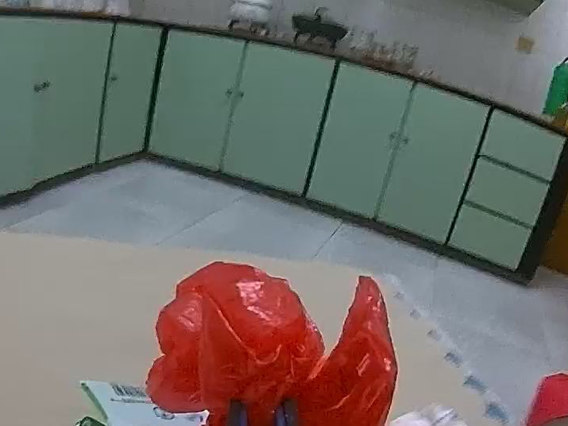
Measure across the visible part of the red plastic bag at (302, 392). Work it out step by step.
True size ≈ 7.4 cm
Edges: (147, 382), (391, 398)
Size in pixels = √((391 - 147)² + (398 - 382)²) = 245 px
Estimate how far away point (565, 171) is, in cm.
181.0
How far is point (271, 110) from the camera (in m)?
2.21
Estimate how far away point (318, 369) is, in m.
0.13
